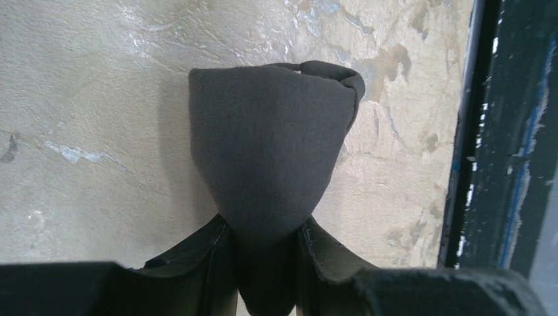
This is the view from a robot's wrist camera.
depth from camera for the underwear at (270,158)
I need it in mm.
approximately 97 mm
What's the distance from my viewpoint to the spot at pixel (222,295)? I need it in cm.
approximately 8.3 cm
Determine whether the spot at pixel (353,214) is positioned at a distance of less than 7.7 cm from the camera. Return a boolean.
false
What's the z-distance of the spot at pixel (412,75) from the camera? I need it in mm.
approximately 182 mm
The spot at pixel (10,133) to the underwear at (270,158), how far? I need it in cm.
approximately 10.2 cm
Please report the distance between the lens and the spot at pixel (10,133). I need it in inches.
approximately 4.3 in
